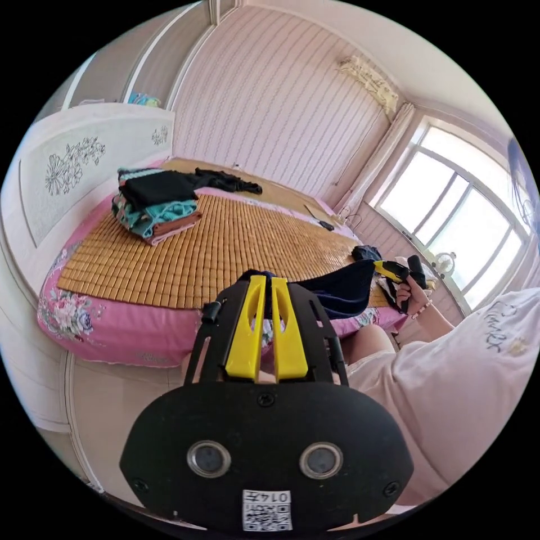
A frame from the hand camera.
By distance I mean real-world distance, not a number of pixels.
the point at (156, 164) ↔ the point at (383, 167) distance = 3.53 meters.
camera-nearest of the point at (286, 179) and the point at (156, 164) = The point at (156, 164).
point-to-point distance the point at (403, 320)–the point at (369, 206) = 2.10 meters.
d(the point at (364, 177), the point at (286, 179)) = 1.49 meters.
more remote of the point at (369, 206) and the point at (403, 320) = The point at (369, 206).
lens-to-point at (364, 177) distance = 2.28 meters.
